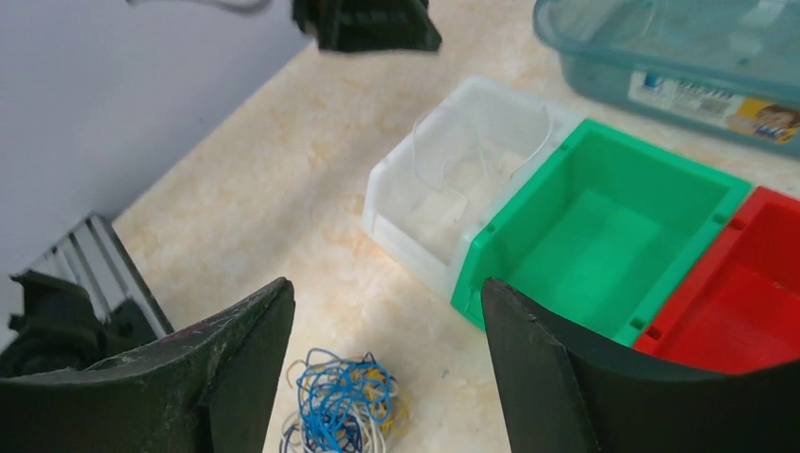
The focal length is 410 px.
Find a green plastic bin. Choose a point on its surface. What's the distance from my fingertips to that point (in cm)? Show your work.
Where the fingertips would meet: pixel (389, 285), depth ~ 14.9 cm
Green plastic bin: pixel (601, 233), depth ~ 35.2 cm
Forward = object depth - fingertip depth = 35.2 - 14.9 = 20.3 cm
Right of the fingertips ~ 17.8 cm
Down from the fingertips ~ -1.7 cm
Straight-line distance = sqrt(forward**2 + right**2 + down**2) = sqrt(20.3**2 + 17.8**2 + (-1.7)**2) = 27.1 cm
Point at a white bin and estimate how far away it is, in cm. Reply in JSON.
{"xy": [454, 172], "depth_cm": 43.4}
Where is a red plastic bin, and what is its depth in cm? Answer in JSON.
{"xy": [724, 329], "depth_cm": 28.9}
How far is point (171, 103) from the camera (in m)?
0.608
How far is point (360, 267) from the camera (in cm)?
41.4
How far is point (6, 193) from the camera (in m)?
0.526
